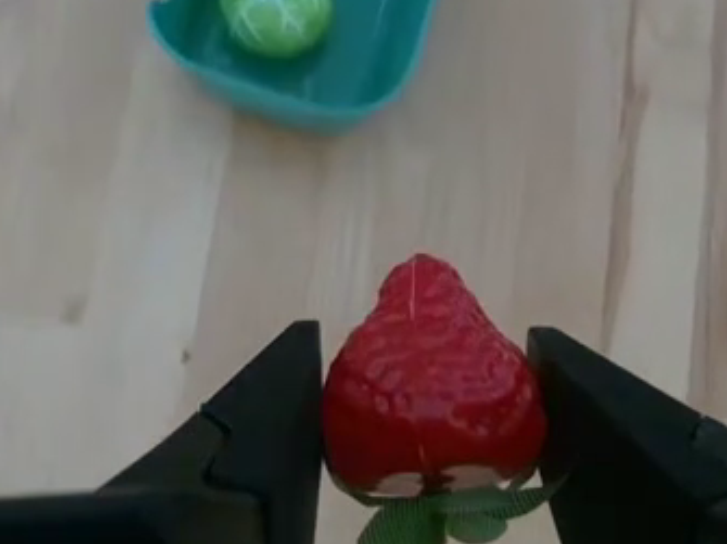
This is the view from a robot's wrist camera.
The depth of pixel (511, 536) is 31.8 centimetres.
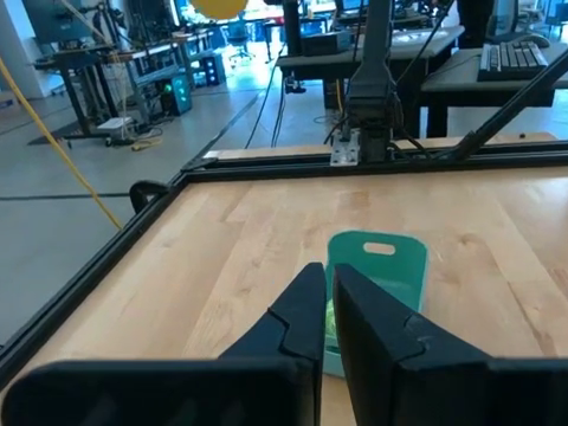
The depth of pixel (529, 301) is 37.1 centimetres.
